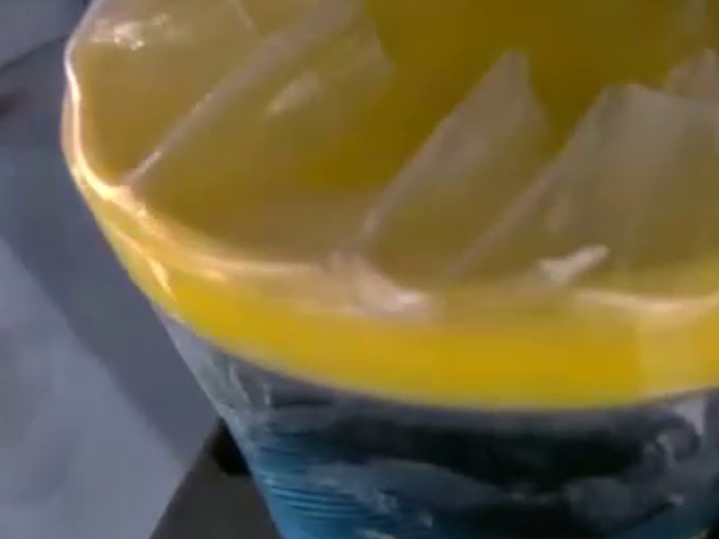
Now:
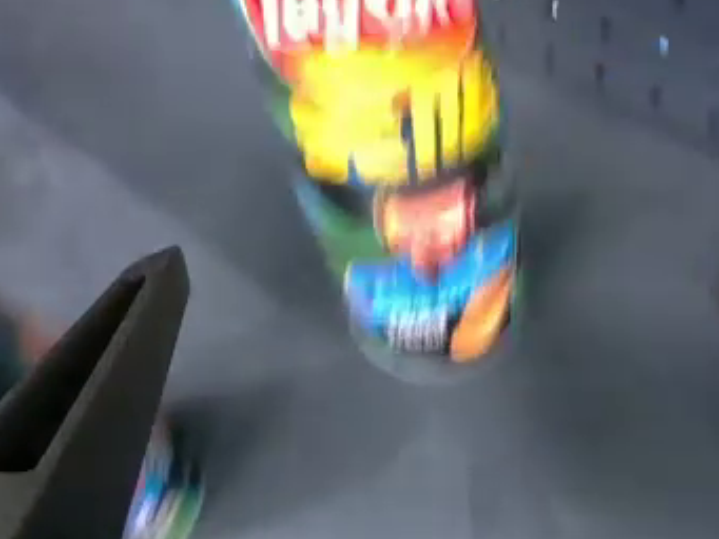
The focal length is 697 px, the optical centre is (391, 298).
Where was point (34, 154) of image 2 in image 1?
[45, 349]
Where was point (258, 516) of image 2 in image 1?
out of view
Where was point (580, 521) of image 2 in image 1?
out of view
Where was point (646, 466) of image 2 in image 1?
out of view
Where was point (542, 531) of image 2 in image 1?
out of view
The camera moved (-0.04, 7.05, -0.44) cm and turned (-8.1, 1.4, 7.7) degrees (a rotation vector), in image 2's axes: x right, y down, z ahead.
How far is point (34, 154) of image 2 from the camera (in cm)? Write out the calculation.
Same point in image 1: (45, 349)
Lens distortion: small
Corrected for the turn = (45, 349) rotated by (8.1, -1.4, -7.7) degrees = (29, 298)
Parallax in y = 298 − 154 = 144 px
Pixels from centre = 298 − 298 = 0 px
Depth = (focal length × move down − pixels from centre × move ahead) / parallax = (697 × 7.05 − 0 × (-0.44)) / 144 = (4913.85 − 0) / 144 = 4913.85 / 144 = 34.1 cm
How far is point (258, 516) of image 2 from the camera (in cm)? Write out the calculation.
Same point in image 1: out of view, so can't triangulate
Estimated depth ≈ 23.1 cm
